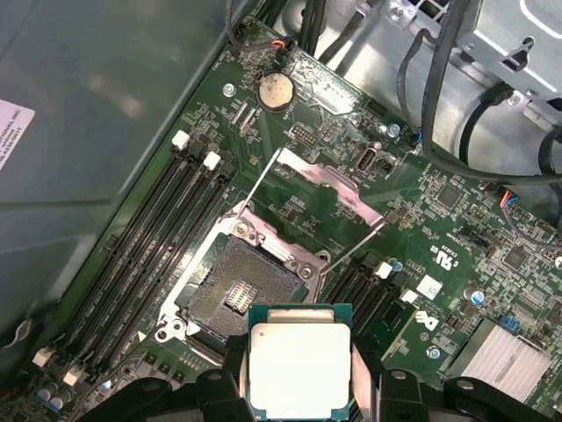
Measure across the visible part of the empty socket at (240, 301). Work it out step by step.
True span ≈ 5.7 cm
Endpoints: (218, 335), (269, 258)
Span in the image = √((269 − 218)² + (335 − 258)²) = 92 px
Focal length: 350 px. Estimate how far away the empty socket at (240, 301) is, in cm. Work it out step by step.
Distance from the camera = focal length × true span ÷ span in the image = 350 × 5.7 ÷ 92 = 21.7 cm
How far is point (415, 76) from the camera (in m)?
0.223
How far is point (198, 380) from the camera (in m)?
0.102
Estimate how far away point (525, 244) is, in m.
0.218
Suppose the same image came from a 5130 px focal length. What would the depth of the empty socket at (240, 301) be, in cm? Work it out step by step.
Distance from the camera = focal length × true span ÷ span in the image = 5130 × 5.7 ÷ 92 = 317.8 cm
